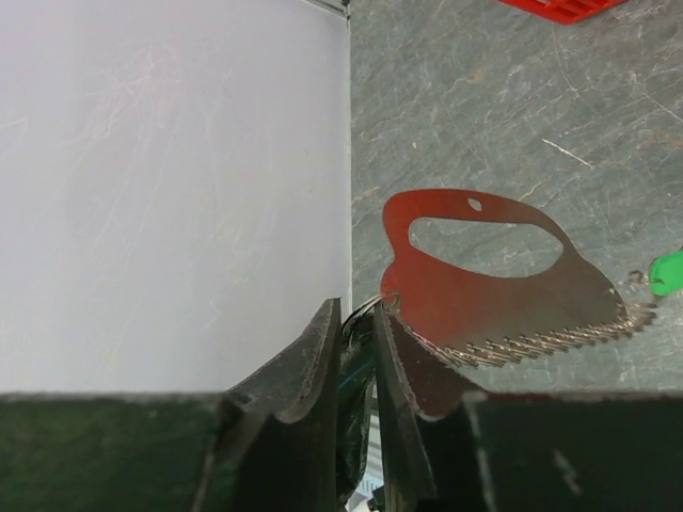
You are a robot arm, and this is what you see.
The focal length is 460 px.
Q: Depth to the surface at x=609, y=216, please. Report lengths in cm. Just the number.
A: 43.6
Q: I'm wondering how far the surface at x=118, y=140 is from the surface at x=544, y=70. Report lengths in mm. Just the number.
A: 542
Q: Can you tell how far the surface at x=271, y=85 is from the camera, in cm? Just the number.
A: 76.7
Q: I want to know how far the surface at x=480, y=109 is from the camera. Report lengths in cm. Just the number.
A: 56.4
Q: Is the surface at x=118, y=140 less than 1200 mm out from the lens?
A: Yes.
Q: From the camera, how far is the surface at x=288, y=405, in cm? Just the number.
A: 7.1
